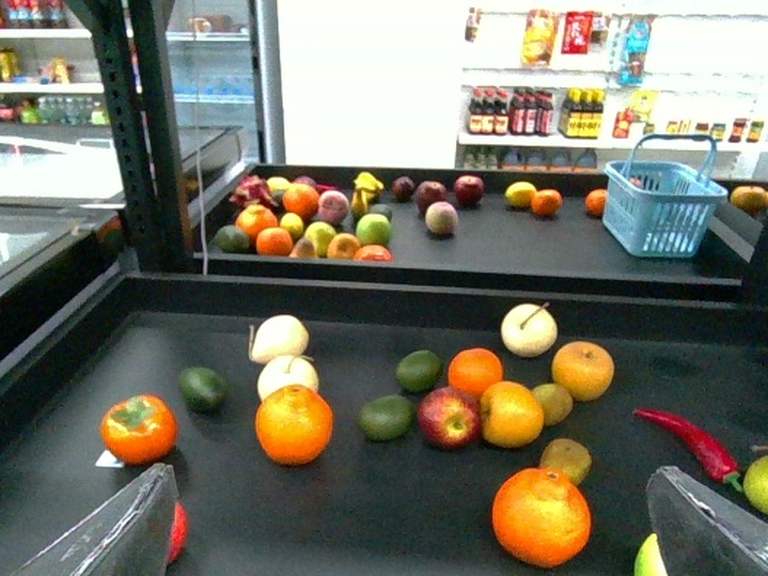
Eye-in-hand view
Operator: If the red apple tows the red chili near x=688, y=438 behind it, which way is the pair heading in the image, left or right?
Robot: left
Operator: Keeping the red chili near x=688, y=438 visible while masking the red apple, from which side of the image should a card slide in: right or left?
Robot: left
